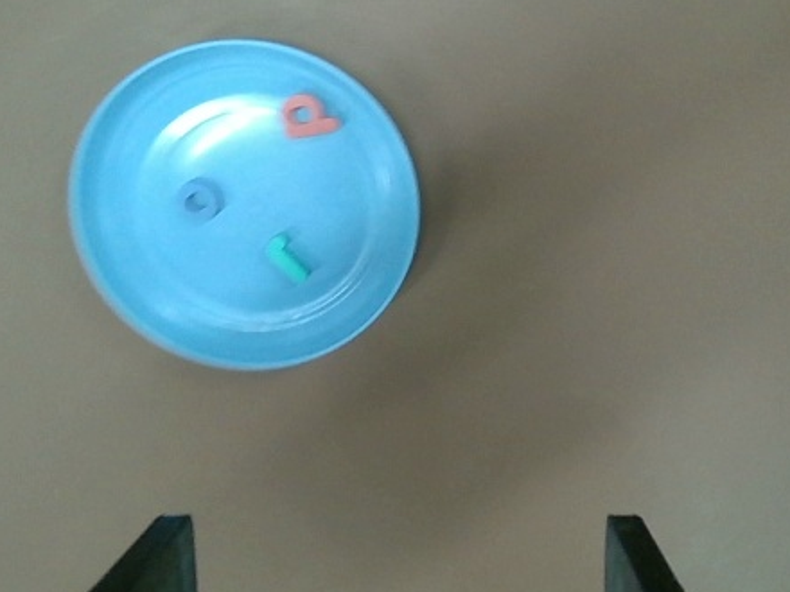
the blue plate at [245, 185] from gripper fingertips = 0.299 metres.
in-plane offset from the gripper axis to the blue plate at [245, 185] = Left: 0.112 metres, then up: 0.088 metres.
